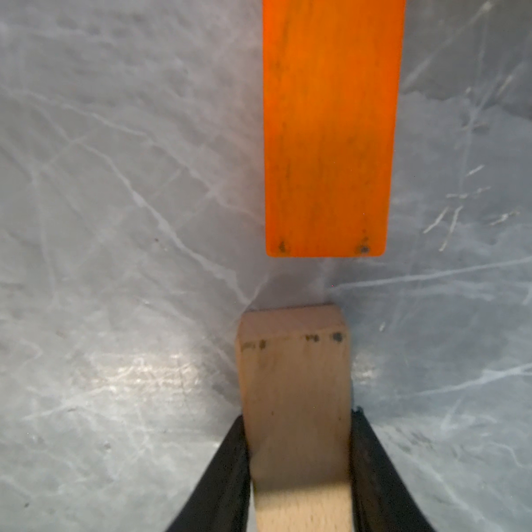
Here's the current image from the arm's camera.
The axial distance from the jaws to the orange block at (329, 128) is 0.7cm.
The move that takes the tool tip to the tan block at (295, 369), in its own frame, is 0.2cm to the left, 3.1cm up and 0.6cm back.
In the left-right direction, the orange block at (329, 128) is displaced from the claw by 0.5cm to the right.
In the wrist camera image, the vertical offset of the orange block at (329, 128) from the gripper's pointing line is 8.3cm up.
